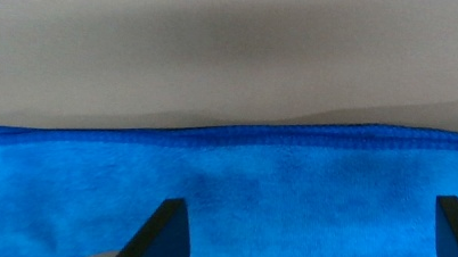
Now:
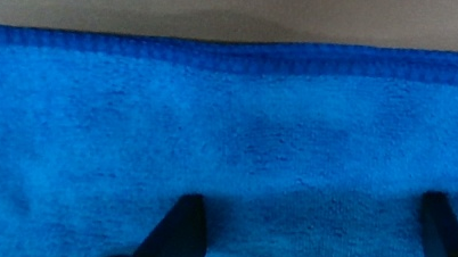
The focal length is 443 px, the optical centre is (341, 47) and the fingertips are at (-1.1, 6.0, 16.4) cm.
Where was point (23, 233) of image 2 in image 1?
out of view
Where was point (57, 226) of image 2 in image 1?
out of view
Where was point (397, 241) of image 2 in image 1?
[300, 252]
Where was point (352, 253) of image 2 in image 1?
out of view
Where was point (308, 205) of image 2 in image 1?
[238, 230]
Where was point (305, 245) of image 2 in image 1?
out of view
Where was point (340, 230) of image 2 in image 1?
[261, 246]
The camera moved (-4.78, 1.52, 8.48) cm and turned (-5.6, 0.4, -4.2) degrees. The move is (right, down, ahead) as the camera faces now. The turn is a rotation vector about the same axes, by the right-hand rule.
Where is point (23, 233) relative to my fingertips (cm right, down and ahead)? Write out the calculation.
Same point in image 1: out of view, so can't triangulate
Depth ≈ 14.6 cm
Right of the camera = (x - centre x) · depth / focal length = (23 - 341) · 14.6 / 443 = -10.5 cm
Down from the camera = (y - centre y) · depth / focal length = (233 - 47) · 14.6 / 443 = 6.1 cm
From the fingertips = (right, down, depth) - fingertips = (-10.5, 6.1, 14.6) - (-1.1, 6.0, 16.4) = (-9.4, 0.1, -1.8) cm
Would closing now pinch that exact spot? no
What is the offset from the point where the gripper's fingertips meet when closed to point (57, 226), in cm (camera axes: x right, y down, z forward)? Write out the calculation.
Same point in image 1: out of view, so can't triangulate
Depth ≈ 14.5 cm
Right of the camera ≈ -9.4 cm
Down from the camera ≈ 6.0 cm
From the fingertips = (right, down, depth) - fingertips = (-9.4, 6.0, 14.5) - (-1.1, 6.0, 16.4) = (-8.3, 0.0, -1.9) cm
Would closing now pinch that exact spot? no
